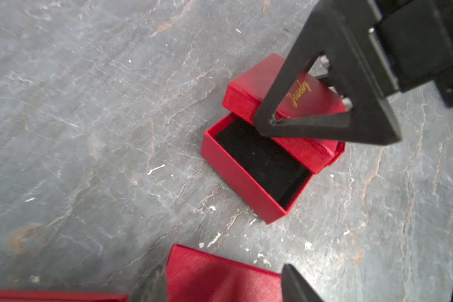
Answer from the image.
The lid seen at x=310, y=99 lies ahead of the gripper tips, along the gripper axis, by 0.097 m.
The sideways and vertical offset from the gripper's axis to the lid seen at x=310, y=99 is 0.068 m to the right and 0.054 m up.
To face the textured red box seen at x=223, y=294 head-on, the hand should translate 0.000 m to the right and 0.028 m down.
Measured from the camera, the textured red box seen at x=223, y=294 is 0.115 m away.
